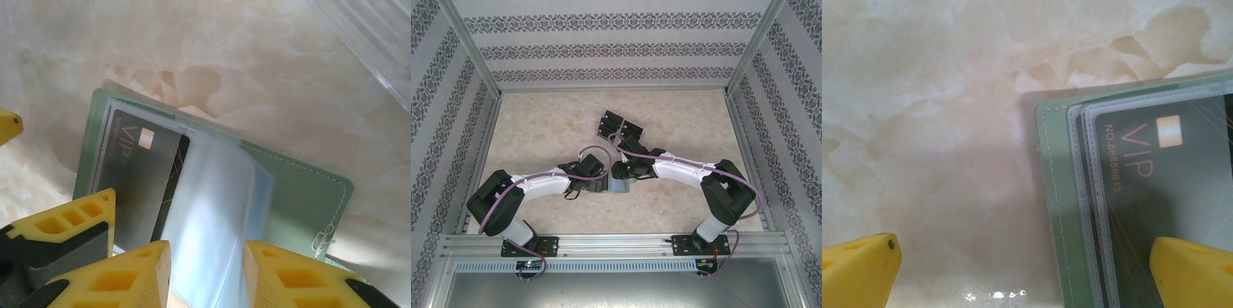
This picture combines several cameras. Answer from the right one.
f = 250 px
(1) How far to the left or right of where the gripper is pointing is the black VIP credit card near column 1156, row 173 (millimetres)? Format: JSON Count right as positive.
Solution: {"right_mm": 48}
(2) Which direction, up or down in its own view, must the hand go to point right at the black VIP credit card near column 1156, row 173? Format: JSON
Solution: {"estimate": "up"}
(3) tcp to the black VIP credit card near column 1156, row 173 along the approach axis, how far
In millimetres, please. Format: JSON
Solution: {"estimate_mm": 11}
